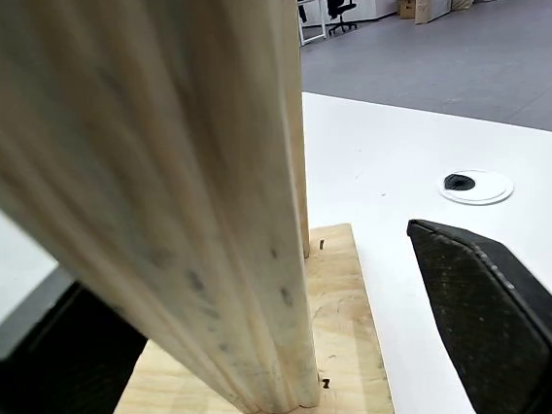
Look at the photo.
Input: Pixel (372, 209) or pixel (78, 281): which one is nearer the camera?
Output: pixel (78, 281)
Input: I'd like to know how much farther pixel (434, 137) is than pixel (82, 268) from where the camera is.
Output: 0.290 m
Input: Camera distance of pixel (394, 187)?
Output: 0.292 m
